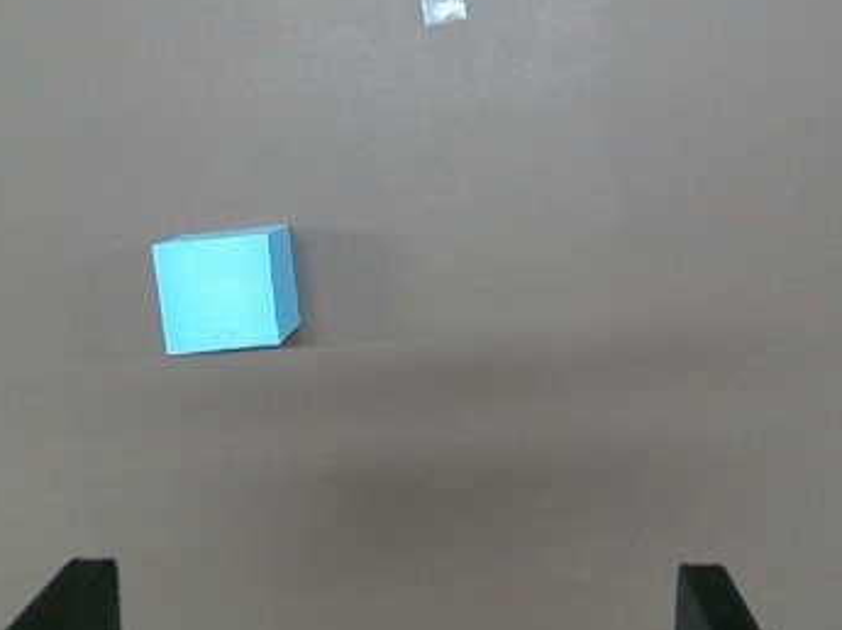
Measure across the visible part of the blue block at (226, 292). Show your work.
Real size: about 6.2 cm
Edge pixels: (220, 232), (232, 348)
Size in the image = sqrt((232 - 220)^2 + (348 - 232)^2) = 117 px
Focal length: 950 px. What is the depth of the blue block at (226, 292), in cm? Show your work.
Distance from the camera = focal length * real size / size in the image = 950 * 6.2 / 117 = 50.3 cm
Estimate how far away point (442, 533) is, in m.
0.574
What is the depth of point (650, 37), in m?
0.540
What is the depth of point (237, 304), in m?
0.495
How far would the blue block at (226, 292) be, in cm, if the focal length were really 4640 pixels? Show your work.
Distance from the camera = focal length * real size / size in the image = 4640 * 6.2 / 117 = 245.9 cm
